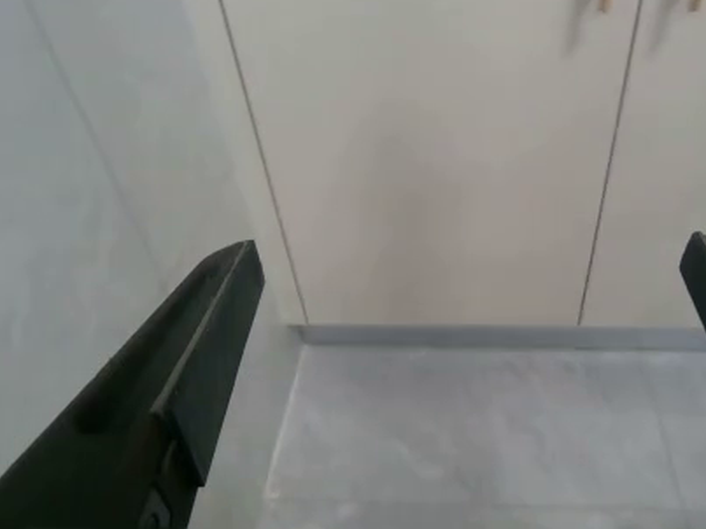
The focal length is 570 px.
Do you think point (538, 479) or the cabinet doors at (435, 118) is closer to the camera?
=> the cabinet doors at (435, 118)
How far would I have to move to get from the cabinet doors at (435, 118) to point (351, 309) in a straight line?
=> around 316 mm
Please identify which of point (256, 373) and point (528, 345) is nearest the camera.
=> point (256, 373)
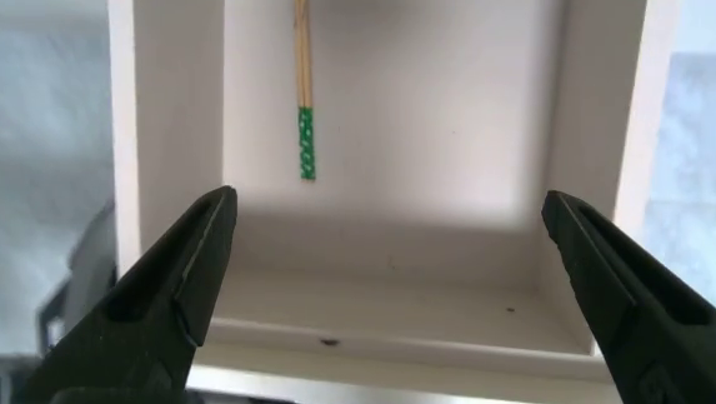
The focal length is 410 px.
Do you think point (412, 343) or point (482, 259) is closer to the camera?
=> point (412, 343)
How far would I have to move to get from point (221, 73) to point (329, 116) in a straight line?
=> around 119 mm
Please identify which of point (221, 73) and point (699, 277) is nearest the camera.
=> point (221, 73)
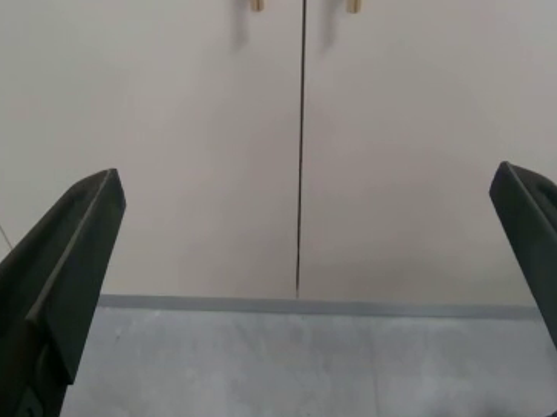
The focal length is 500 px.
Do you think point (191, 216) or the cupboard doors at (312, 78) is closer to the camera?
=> the cupboard doors at (312, 78)
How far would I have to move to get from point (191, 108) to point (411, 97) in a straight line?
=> around 214 mm
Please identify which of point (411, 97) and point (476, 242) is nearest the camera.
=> point (411, 97)
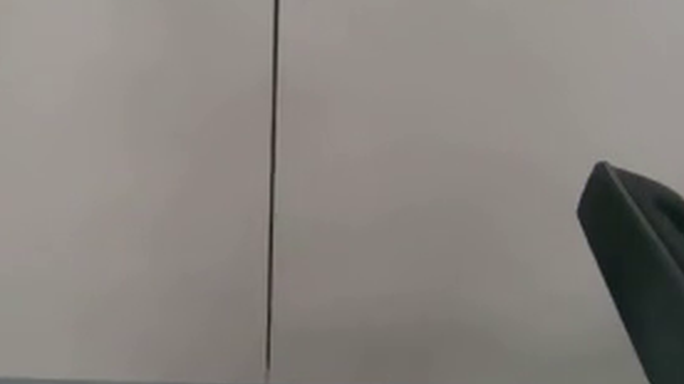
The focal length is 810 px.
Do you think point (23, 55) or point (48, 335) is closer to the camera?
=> point (23, 55)
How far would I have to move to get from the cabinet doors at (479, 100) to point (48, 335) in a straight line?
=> around 397 mm
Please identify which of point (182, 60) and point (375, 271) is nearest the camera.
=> point (182, 60)
